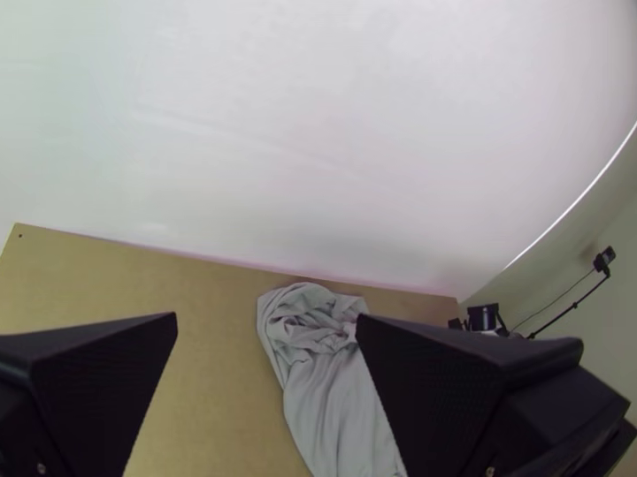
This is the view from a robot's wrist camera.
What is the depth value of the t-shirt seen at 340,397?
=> 0.494 m.
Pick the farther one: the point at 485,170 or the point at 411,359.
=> The point at 485,170.
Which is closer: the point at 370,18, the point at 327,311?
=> The point at 370,18.
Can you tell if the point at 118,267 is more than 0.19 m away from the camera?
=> Yes.
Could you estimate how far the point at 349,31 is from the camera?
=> 0.303 m.
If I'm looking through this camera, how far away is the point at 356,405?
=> 0.493 m.
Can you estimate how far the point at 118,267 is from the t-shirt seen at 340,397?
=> 0.447 m.
